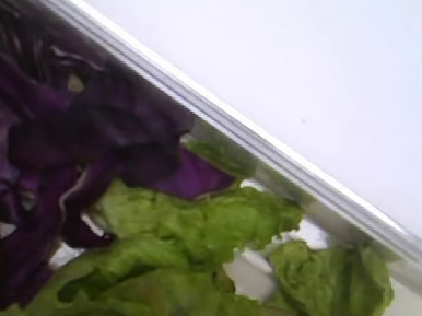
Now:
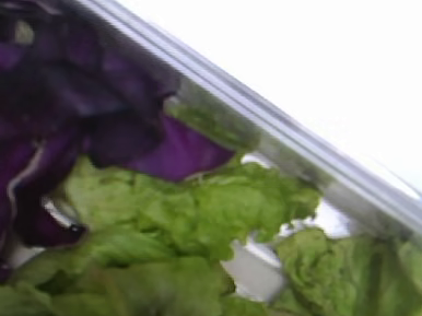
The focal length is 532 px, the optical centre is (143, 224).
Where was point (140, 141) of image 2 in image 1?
[162, 167]
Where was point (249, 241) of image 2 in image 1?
[246, 249]
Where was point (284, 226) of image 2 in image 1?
[274, 237]
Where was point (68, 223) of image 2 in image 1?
[101, 232]
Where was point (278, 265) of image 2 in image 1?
[269, 270]
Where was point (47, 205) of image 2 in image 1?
[84, 217]
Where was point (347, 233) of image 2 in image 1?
[325, 245]
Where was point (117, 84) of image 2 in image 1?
[146, 123]
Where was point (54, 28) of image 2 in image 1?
[99, 81]
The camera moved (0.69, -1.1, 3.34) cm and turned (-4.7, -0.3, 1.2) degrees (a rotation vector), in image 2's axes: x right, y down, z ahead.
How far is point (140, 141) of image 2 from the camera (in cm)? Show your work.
Match in image 1: (162, 167)
Lens distortion: small
Corrected for the turn = (162, 167) rotated by (4.7, 0.3, -1.2) degrees = (163, 122)
Disparity in x = 163 − 140 = 23 px
Pixels from centre = 163 − 143 = 20 px
Depth = (focal length × move right − pixels from centre × move ahead) / disparity = (532 × 0.69 − 20 × 3.34) / 23 = (367.08 − 66.8) / 23 = 300.28 / 23 = 13.1 cm
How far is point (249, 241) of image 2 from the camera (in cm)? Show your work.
Match in image 1: (246, 249)
Lens distortion: small
Corrected for the turn = (246, 249) rotated by (4.7, 0.3, -1.2) degrees = (249, 203)
Disparity in y = 203 − 241 = -38 px
Pixels from centre = 203 − 224 = -21 px
Depth = (focal length × move down − pixels from centre × move ahead) / disparity = (532 × (-1.1) − (-21) × 3.34) / (-38) = (-585.2 − (-70.14)) / (-38) = -515.06 / (-38) = 13.6 cm
